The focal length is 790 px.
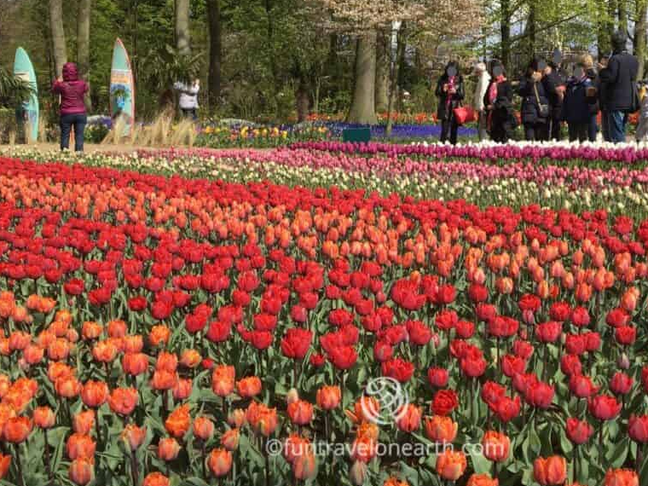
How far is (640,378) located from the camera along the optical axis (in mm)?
2847

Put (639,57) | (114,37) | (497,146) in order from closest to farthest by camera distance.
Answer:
(497,146) → (639,57) → (114,37)

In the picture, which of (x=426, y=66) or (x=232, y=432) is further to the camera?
(x=426, y=66)

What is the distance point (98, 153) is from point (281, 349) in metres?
10.7

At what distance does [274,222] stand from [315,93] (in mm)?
25579

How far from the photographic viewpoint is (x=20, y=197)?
722 cm

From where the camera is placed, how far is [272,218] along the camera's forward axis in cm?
584

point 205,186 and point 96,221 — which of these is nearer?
point 96,221

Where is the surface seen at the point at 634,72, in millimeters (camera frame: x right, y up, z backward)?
(4403, 2426, -10808)

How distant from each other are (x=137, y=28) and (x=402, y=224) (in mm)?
45705

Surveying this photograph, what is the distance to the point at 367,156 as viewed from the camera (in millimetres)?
11752

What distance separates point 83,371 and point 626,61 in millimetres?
9634

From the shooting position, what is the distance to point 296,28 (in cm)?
3286

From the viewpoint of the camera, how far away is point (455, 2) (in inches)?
783

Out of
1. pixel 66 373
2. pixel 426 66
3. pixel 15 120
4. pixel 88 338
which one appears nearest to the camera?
pixel 66 373

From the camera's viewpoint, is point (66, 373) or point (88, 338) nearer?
point (66, 373)

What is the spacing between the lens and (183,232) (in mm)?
5698

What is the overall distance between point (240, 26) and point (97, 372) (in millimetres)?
40098

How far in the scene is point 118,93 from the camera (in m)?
20.1

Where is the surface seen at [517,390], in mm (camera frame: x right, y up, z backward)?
(568, -433, -2287)

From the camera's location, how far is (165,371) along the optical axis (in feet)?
8.09

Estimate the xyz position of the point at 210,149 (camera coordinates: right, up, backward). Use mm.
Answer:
(-2151, 1782, -15197)

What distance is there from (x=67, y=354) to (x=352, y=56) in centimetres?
3176
